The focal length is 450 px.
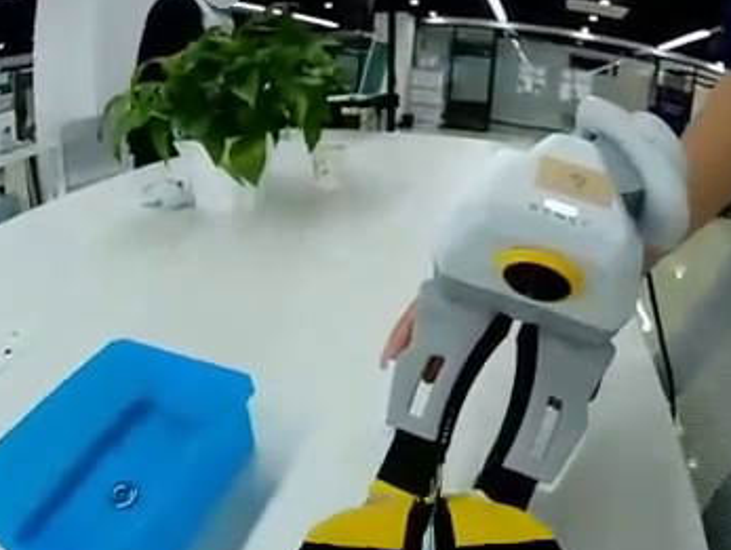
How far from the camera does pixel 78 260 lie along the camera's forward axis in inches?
21.62

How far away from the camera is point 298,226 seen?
0.66 metres

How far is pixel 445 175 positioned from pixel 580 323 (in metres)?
0.91

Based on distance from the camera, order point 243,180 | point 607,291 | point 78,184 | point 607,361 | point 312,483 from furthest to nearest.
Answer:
1. point 78,184
2. point 243,180
3. point 312,483
4. point 607,361
5. point 607,291

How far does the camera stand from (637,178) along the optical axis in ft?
0.42

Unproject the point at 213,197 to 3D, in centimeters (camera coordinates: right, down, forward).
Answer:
(-26.2, -13.4, 72.4)

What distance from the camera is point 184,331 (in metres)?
0.39

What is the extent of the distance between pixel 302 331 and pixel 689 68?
6662 millimetres

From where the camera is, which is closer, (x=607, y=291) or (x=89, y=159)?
(x=607, y=291)

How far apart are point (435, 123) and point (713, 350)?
570.4 cm

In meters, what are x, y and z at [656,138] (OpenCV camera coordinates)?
(0.103, -0.052, 0.130)

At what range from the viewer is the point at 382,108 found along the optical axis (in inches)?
72.73

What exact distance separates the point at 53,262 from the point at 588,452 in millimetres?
698

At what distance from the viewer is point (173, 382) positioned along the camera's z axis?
0.894 feet

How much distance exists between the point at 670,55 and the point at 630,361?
6390mm

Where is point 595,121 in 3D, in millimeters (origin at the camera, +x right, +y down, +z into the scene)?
(84, -59, 143)

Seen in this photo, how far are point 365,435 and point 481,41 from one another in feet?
19.12

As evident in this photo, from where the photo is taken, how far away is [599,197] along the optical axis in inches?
4.86

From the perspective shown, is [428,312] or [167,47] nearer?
[428,312]

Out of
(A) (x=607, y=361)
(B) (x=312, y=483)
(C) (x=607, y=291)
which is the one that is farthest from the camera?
(B) (x=312, y=483)

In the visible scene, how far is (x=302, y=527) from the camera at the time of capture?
0.21 meters

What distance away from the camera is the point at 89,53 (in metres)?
2.15

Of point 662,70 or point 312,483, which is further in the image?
point 662,70
